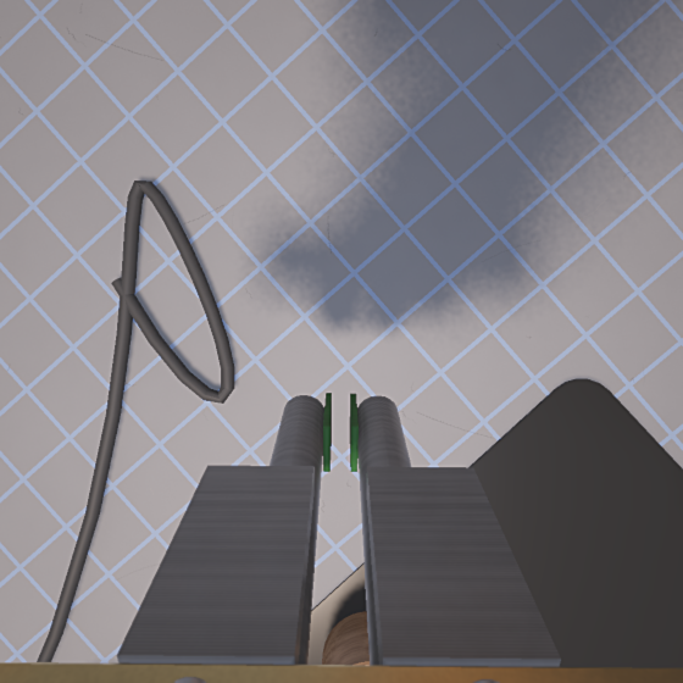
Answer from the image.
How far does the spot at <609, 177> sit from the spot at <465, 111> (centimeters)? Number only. 6.9
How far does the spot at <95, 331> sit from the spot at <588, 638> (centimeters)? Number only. 26.4
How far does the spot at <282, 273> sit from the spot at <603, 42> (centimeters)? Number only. 17.1
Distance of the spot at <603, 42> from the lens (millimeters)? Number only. 187
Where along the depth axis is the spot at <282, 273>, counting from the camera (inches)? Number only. 7.6
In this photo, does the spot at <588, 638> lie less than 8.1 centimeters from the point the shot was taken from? no
